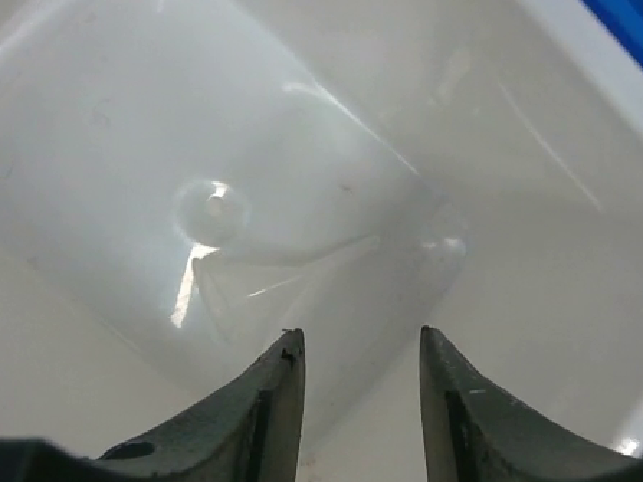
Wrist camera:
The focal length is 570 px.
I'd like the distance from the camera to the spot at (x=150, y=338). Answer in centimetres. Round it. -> The distance from the camera to the spot at (x=150, y=338) is 33 centimetres.
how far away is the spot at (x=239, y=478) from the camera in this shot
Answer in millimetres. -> In camera coordinates, the spot at (x=239, y=478) has a depth of 73 millimetres.
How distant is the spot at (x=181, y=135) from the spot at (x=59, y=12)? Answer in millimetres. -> A string stretched from the spot at (x=59, y=12) to the spot at (x=181, y=135) would measure 91 millimetres.
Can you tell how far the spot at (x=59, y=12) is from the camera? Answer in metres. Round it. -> From the lens, the spot at (x=59, y=12) is about 0.32 metres away.
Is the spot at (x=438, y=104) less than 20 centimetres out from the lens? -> No.
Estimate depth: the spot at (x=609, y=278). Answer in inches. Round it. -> The camera is separated from the spot at (x=609, y=278) by 8 inches.
